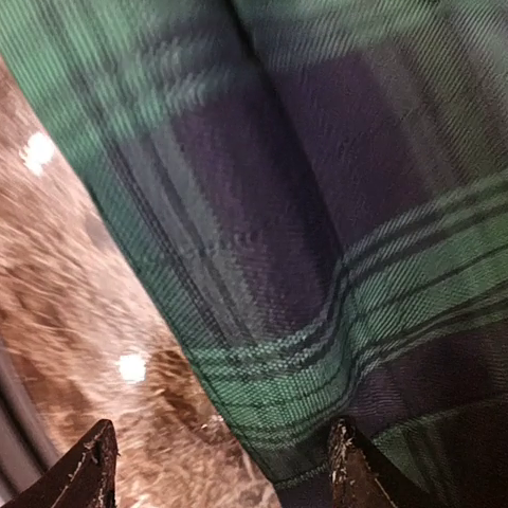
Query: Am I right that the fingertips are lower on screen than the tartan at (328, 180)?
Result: yes
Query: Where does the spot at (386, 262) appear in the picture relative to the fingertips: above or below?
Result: above
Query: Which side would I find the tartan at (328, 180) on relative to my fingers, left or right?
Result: right
